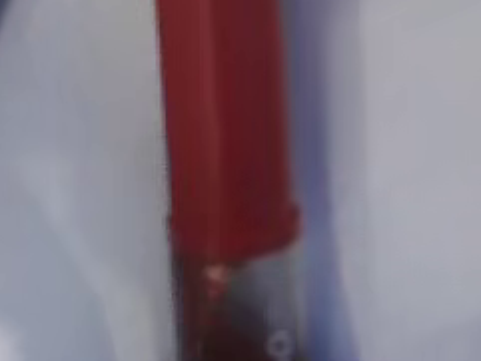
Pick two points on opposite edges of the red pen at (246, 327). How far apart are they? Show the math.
Physical size ≈ 1.3 cm
Edge pixels: (177, 333), (299, 324)
Apparent size = √((299 − 177)² + (333 − 324)²) = 122 px
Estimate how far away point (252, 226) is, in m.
0.10
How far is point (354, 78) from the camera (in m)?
0.10
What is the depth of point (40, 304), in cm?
11.3
